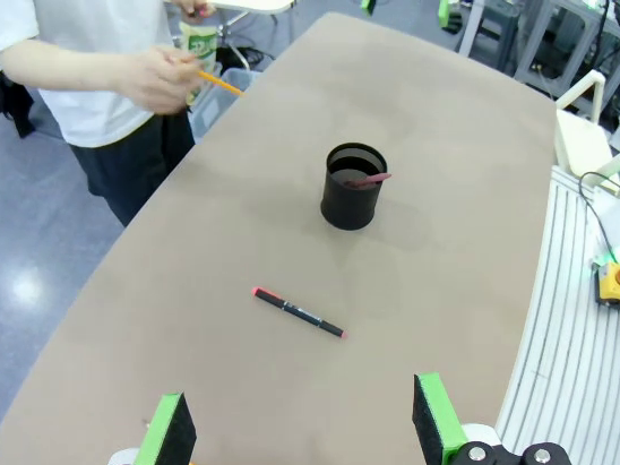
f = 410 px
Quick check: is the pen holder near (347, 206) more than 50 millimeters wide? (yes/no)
Yes.
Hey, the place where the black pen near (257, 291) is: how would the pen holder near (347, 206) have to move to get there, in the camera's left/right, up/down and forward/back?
122 millimeters to the left / 116 millimeters down / 4 millimeters back.
